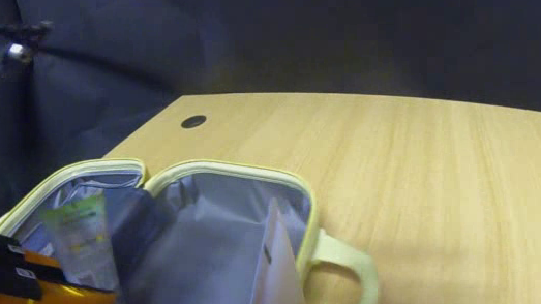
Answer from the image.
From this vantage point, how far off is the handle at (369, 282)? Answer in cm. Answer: Approximately 24.6 centimeters.
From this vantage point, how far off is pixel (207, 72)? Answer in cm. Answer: Approximately 69.4 centimeters.
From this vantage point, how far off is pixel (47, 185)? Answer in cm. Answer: Approximately 42.5 centimeters.
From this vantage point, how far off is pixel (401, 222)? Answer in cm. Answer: Approximately 33.6 centimeters.
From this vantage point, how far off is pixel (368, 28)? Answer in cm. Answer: Approximately 49.5 centimeters.
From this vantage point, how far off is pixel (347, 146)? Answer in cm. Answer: Approximately 48.2 centimeters.
